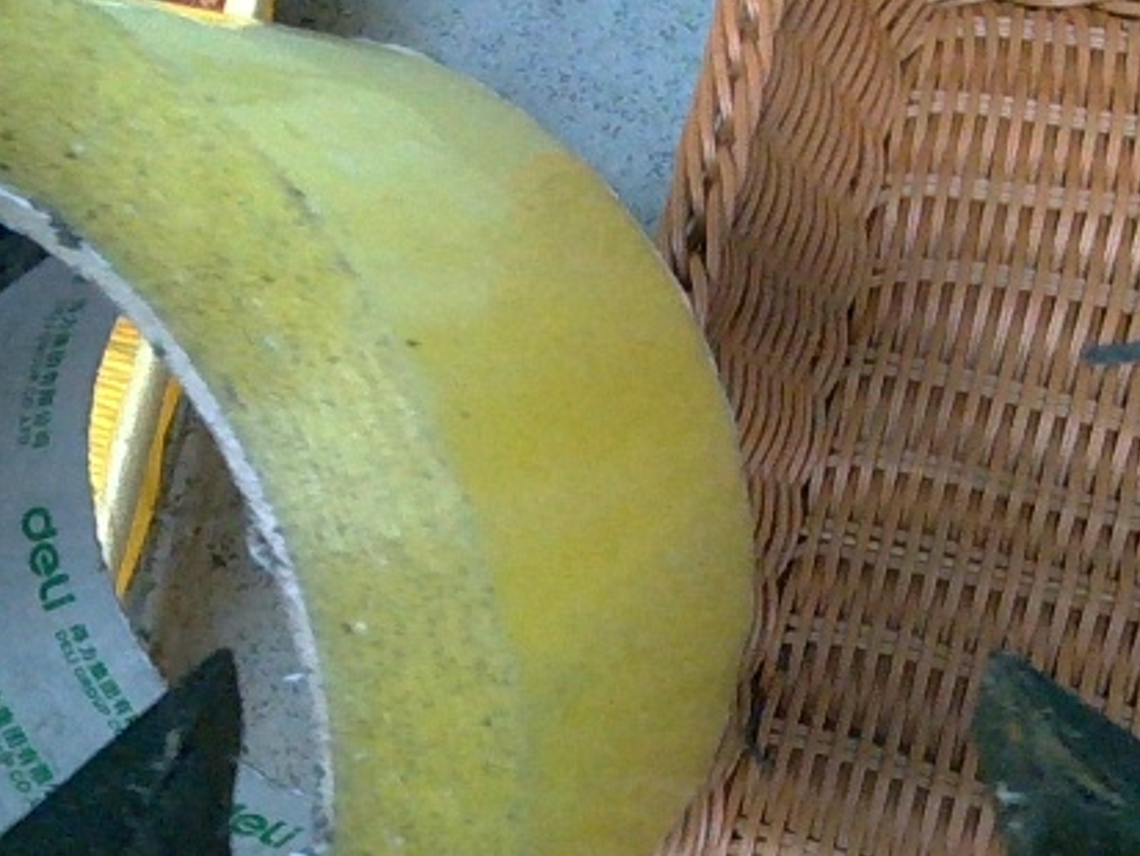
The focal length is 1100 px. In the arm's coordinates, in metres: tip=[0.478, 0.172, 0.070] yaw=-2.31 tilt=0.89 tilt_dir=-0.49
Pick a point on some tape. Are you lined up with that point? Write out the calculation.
Tape: at (443, 360)
Where the gripper would land if lowered straight down: (581, 676)
Offset right in the image ≈ -0.002 m
Offset up in the image ≈ 0.017 m
Image right, in the arm's axes = (cos(yaw), sin(yaw)) = (cos(-2.31), sin(-2.31)) = (-0.674, -0.739)
Image up, in the arm's axes = (-sin(yaw), cos(yaw)) = (0.739, -0.674)
Move = offset right * image right + offset up * image up = -0.002 * (-0.674, -0.739) + 0.017 * (0.739, -0.674) = (0.014, -0.010) m
Target = tip + move = (0.478, 0.172) + (0.014, -0.010) = (0.492, 0.162) m
Distance to move = sqrt(0.014^2 + (-0.010)^2) = 0.017 m
Lined up (within 0.02 m)? 0.017 < 0.02, so yes
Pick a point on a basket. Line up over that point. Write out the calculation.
Basket: at (1047, 307)
Where the gripper would land if lowered straight down: (581, 676)
Offset right in the image ≈ 0.074 m
Offset up in the image ≈ 0.095 m
Image right, in the arm's axes = (cos(yaw), sin(yaw)) = (cos(-2.31), sin(-2.31)) = (-0.674, -0.739)
Image up, in the arm's axes = (-sin(yaw), cos(yaw)) = (0.739, -0.674)
Move = offset right * image right + offset up * image up = 0.074 * (-0.674, -0.739) + 0.095 * (0.739, -0.674) = (0.020, -0.119) m
Target = tip + move = (0.478, 0.172) + (0.020, -0.119) = (0.498, 0.053) m
Distance to move = sqrt(0.020^2 + (-0.119)^2) = 0.121 m
Lined up before moving (within 0.02 m)? 0.121 >= 0.02, so no
